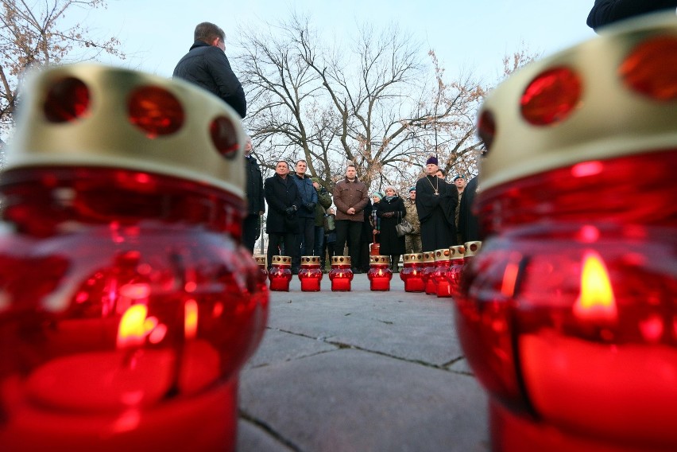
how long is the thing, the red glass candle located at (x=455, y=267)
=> At full length, the red glass candle located at (x=455, y=267) measures close to 12.0 cm.
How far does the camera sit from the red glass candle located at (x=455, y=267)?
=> The estimated depth of the red glass candle located at (x=455, y=267) from the camera is 106.4 cm.
